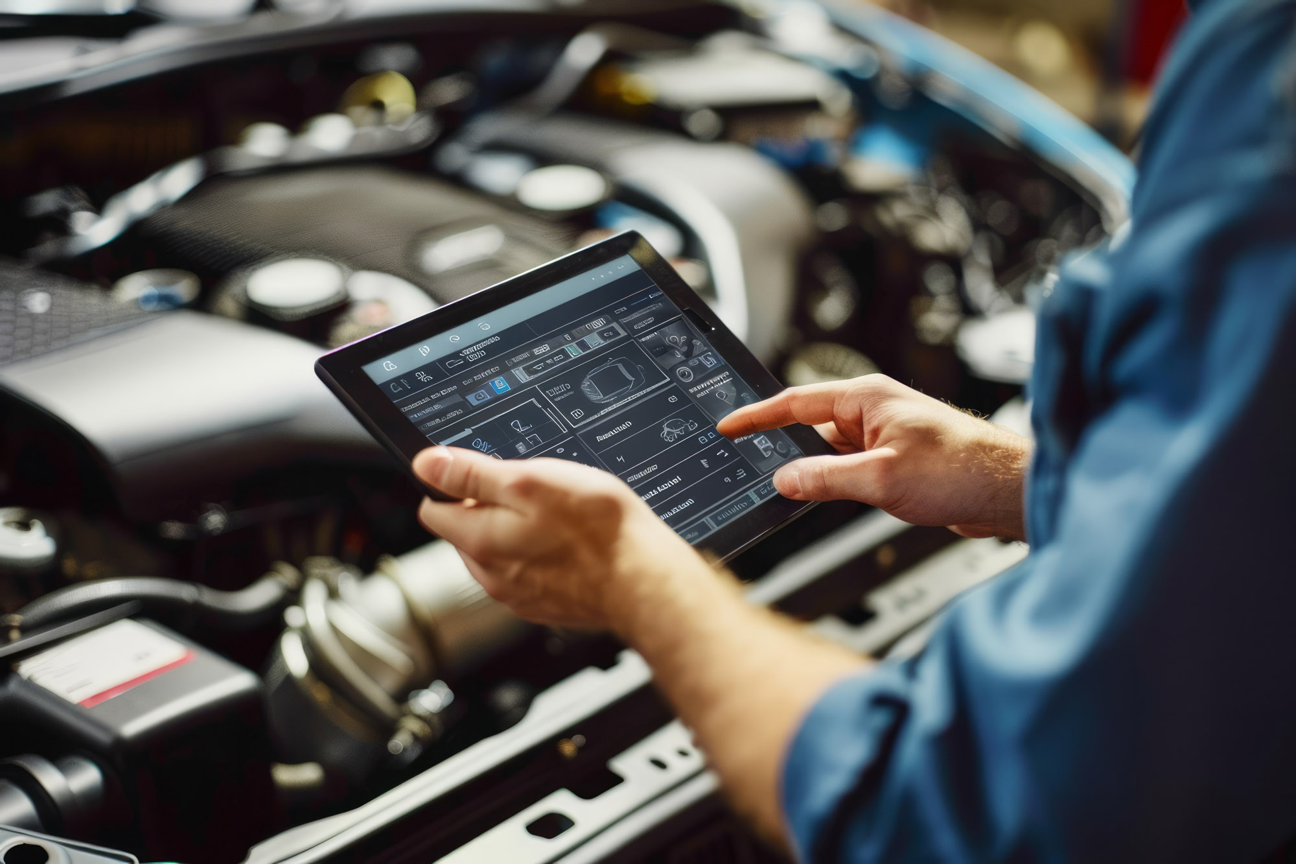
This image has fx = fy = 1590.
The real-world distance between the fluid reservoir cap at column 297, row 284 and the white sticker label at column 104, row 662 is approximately 316 mm.
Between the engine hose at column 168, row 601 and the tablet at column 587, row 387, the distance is 277 mm.
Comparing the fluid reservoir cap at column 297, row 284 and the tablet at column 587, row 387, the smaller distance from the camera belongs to the tablet.
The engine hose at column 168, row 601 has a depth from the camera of 921 mm.
